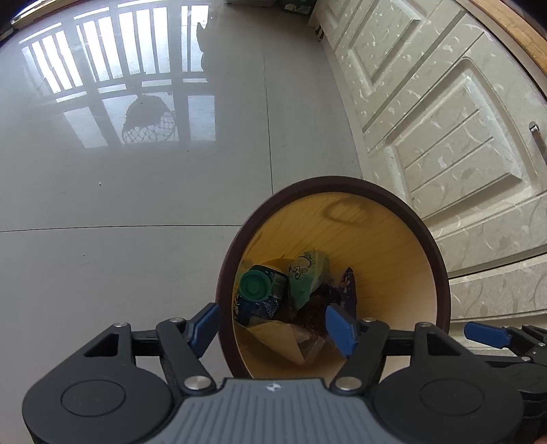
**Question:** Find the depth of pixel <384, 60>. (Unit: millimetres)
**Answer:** 386mm

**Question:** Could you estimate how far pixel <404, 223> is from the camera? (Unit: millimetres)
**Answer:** 257mm

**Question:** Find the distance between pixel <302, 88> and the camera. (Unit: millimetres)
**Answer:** 613mm

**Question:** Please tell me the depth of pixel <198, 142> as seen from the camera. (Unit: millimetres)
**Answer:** 504mm

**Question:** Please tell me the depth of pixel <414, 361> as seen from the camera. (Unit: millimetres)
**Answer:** 64mm

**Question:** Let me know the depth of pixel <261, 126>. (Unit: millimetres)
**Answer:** 548mm

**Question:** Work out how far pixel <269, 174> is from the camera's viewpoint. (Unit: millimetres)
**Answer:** 521mm

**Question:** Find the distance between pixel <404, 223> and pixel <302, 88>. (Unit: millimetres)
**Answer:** 558mm

